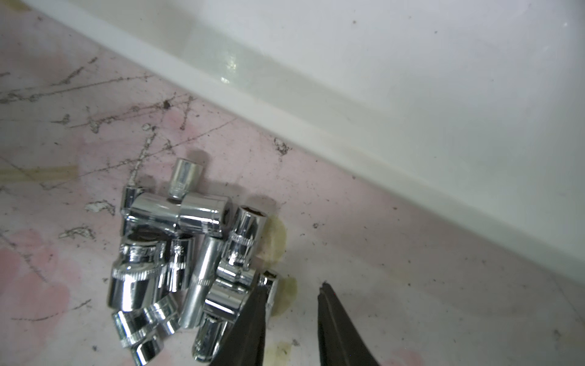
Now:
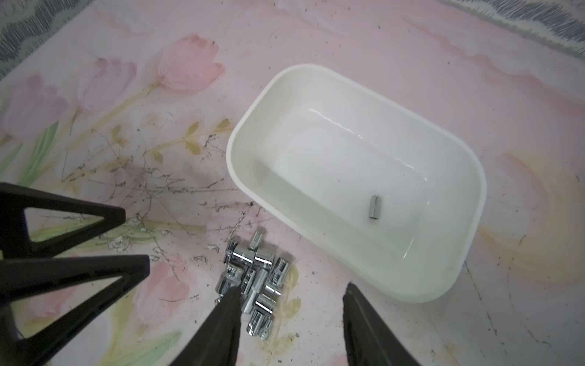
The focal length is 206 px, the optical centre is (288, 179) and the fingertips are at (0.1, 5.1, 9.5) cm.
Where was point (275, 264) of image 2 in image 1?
[232, 223]
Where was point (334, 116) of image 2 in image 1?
out of view
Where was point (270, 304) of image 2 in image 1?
[235, 298]
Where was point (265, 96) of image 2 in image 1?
out of view
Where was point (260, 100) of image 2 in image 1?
out of view
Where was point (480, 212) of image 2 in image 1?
out of view
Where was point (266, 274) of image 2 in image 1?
[218, 246]
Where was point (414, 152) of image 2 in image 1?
out of view
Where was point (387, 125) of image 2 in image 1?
out of view
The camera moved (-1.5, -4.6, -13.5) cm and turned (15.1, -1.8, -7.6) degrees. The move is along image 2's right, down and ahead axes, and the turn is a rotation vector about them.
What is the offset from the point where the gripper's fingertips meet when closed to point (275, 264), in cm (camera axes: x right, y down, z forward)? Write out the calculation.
Match in image 1: (232, 223)
Lens distortion: small
Without the rotation = (232, 223) rotated by (-15.1, 1.8, 7.6) degrees = (225, 275)
Disparity in x = 225 − 275 = -50 px
Pixels from centre = 225 − 288 = -63 px
Depth = (focal length × move right − pixels from centre × move ahead) ÷ disparity = (206 × (-1.5) − (-63) × (-13.5)) ÷ (-50) = (-309 − 850.5) ÷ (-50) = -1159.5 ÷ (-50) = 23.2 cm
Right of the camera ≈ -1.5 cm
Down from the camera ≈ 8.9 cm
From the fingertips = (right, down, depth) − fingertips = (-1.5, 8.9, 23.2) − (0.1, 5.1, 9.5) = (-1.6, 3.8, 13.7) cm
Would closing now pinch that exact spot? no
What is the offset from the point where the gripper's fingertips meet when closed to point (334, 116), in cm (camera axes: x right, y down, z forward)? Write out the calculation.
Match in image 1: out of view, so can't triangulate
Estimated depth ≈ 28.5 cm
Right of the camera ≈ 6.3 cm
Down from the camera ≈ -8.2 cm
From the fingertips = (right, down, depth) − fingertips = (6.3, -8.2, 28.5) − (0.1, 5.1, 9.5) = (6.2, -13.3, 19.0) cm
Would closing now pinch that exact spot? no
